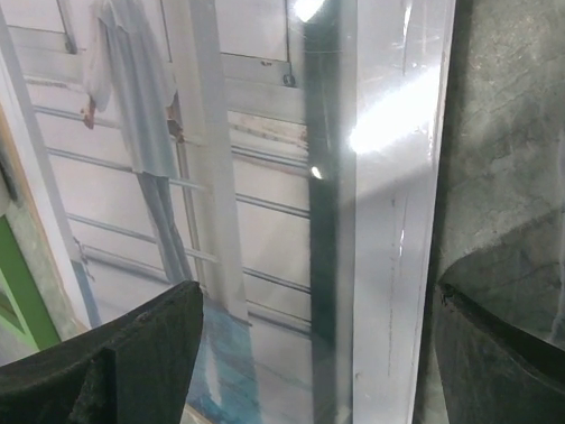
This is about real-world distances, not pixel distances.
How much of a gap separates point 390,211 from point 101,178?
180 millimetres

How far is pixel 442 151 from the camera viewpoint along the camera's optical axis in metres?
0.128

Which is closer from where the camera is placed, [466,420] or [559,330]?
[466,420]

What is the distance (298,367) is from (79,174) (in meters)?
0.170

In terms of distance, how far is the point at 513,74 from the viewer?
0.108 m

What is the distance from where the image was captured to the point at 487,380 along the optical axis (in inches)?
3.49

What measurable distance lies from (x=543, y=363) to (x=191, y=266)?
0.186 meters

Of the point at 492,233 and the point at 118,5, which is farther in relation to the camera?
the point at 118,5

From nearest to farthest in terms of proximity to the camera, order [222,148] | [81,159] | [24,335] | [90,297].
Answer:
[222,148] → [81,159] → [90,297] → [24,335]

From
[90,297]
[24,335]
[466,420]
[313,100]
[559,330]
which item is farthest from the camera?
[24,335]

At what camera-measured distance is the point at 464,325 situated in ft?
0.343

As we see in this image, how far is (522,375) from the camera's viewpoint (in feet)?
0.237

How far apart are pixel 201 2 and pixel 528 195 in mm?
120

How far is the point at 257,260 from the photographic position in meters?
0.199

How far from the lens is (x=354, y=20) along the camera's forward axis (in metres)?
0.128

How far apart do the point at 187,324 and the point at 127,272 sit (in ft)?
0.574

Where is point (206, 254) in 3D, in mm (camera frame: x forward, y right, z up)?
(225, -34, -19)

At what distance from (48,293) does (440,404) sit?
39.1 cm

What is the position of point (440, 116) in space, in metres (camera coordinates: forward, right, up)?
(0.123, 0.041, 0.025)

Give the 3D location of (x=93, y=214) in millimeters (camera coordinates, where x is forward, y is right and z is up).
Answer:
(298, -110, -2)

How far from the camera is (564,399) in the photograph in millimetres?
58

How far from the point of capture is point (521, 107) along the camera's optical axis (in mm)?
109

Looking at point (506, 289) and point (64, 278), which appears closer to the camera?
point (506, 289)
